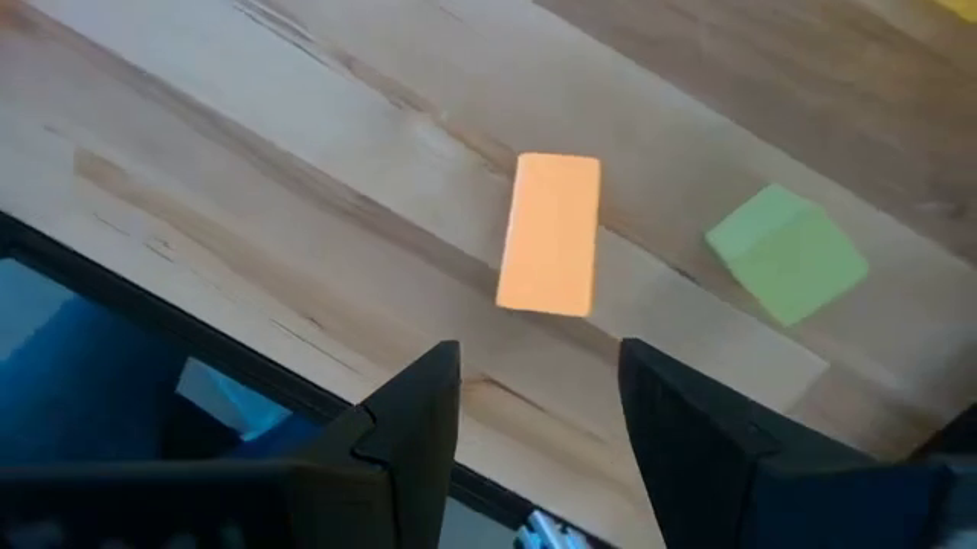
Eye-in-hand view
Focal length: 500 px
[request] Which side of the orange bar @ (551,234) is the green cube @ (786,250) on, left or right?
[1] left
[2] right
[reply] 2
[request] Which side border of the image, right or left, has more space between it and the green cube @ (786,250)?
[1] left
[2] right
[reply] 1
